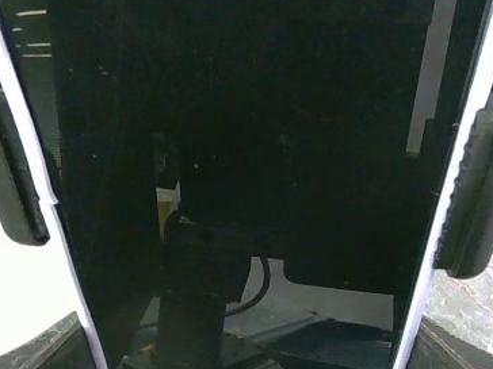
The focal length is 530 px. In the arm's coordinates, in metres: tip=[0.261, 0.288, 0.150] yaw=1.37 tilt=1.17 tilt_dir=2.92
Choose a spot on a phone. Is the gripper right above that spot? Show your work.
Phone: pixel (247, 96)
Going straight down, the gripper lands at: (248, 317)
Offset right in the picture ≈ -0.004 m
Offset up in the picture ≈ 0.023 m
Picture right, in the arm's axes = (cos(yaw), sin(yaw)) = (cos(1.37), sin(1.37)) = (0.199, 0.980)
Picture up, in the arm's axes = (-sin(yaw), cos(yaw)) = (-0.980, 0.199)
Move = offset right · picture right + offset up · picture up = -0.004 · (0.199, 0.980) + 0.023 · (-0.980, 0.199) = (-0.023, 0.001) m
Goal = tip + move = (0.261, 0.288) + (-0.023, 0.001) = (0.238, 0.289) m
Length of the move = √((-0.023)² + 0.001²) = 0.023 m
Lined up (within 0.02 m)? 0.023 ≥ 0.02, so no
